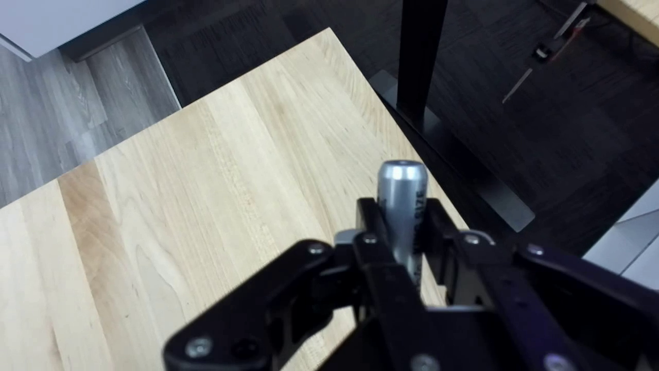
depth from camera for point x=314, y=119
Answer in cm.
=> 36.4cm.
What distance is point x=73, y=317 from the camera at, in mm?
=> 338mm.
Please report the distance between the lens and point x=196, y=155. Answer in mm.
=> 370mm.
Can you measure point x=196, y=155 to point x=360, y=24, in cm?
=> 118.6cm.
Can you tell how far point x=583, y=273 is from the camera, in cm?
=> 10.9cm.
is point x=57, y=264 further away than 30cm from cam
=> Yes.
